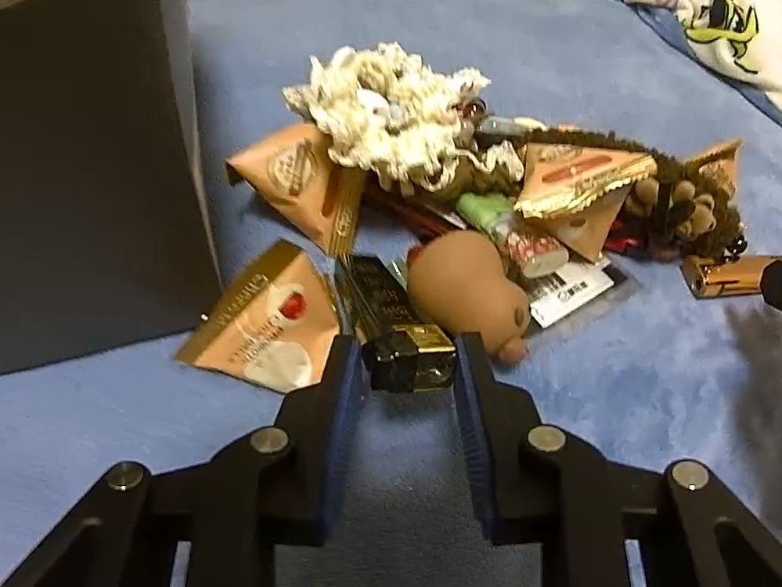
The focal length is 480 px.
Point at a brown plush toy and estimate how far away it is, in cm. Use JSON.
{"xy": [457, 284], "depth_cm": 14.9}
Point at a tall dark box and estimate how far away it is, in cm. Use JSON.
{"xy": [0, 205], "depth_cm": 9.2}
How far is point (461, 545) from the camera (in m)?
0.12
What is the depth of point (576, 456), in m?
0.07
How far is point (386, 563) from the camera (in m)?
0.11
